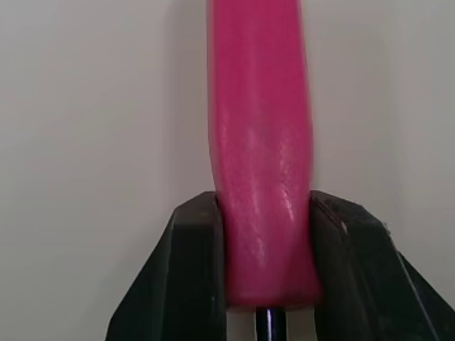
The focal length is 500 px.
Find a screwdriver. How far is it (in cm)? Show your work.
Pixel: (254, 84)
Edge pixels: (216, 191), (308, 185)
Size in the image = sqrt((308 - 216)^2 + (191 - 185)^2) = 92 px
Real size ≈ 1.6 cm
Depth = focal length * real size / size in the image = 500 * 1.6 / 92 = 8.7 cm
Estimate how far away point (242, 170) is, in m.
0.088
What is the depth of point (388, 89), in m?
0.122
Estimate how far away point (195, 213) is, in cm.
8.2
